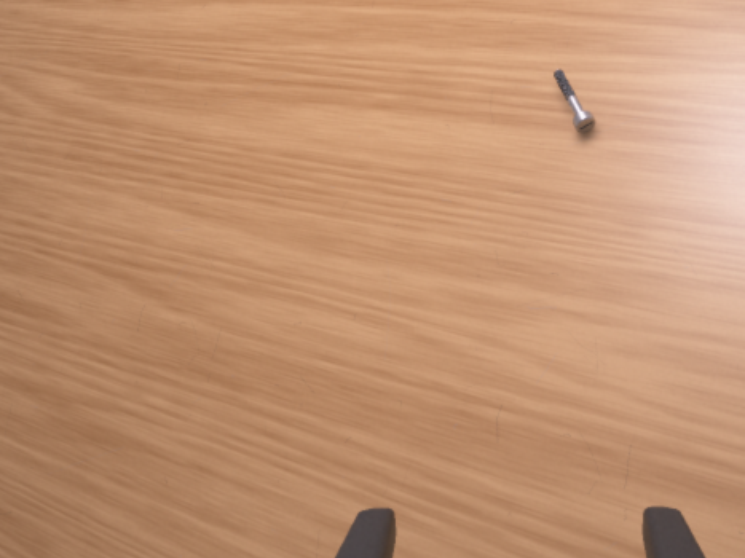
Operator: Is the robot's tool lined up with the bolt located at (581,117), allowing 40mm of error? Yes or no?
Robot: yes
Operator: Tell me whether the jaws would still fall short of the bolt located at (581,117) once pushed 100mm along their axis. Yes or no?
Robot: yes
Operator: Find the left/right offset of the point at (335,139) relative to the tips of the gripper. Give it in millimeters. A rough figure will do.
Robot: It's 73mm to the left.
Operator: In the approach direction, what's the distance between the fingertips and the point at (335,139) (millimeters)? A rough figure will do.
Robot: Roughly 266mm ahead of the tips.
